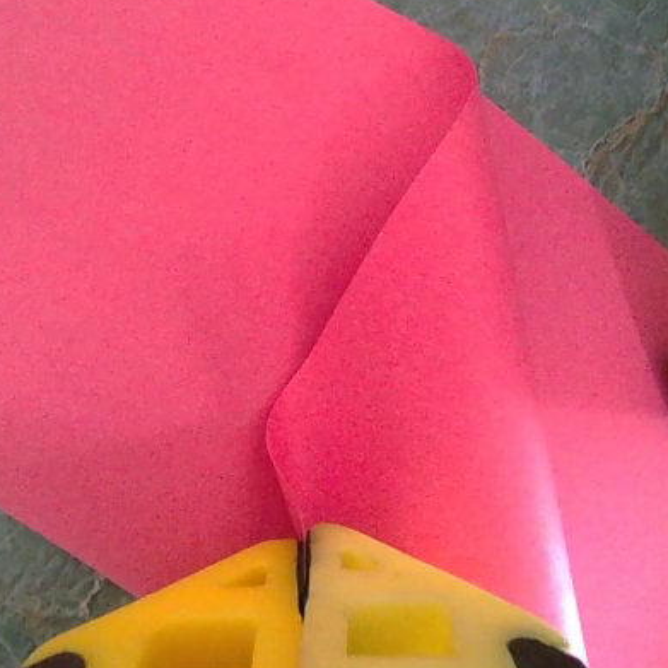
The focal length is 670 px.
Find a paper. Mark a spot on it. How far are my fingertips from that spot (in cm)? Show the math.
Where the fingertips would meet: at (316, 566), depth: about 9.4 cm
Paper: at (108, 178), depth: about 9.8 cm
Ahead = object depth - fingertip depth = 9.8 - 9.4 = 0.4 cm
Right of the fingertips: about -3.0 cm
Down from the fingertips: about -5.5 cm
Total distance = sqrt(ahead^2 + right^2 + down^2) = sqrt(0.4^2 + (-3.0)^2 + (-5.5)^2) = 6.3 cm
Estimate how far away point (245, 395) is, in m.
0.098
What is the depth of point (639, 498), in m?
0.110
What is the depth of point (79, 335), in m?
0.094
